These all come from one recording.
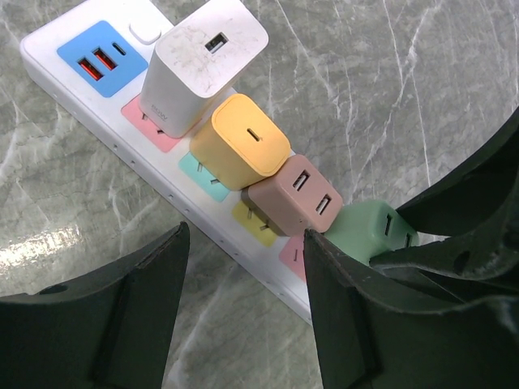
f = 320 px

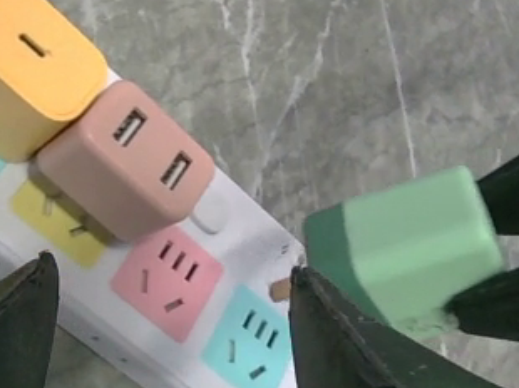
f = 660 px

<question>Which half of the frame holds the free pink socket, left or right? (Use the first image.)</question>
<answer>Left.</answer>
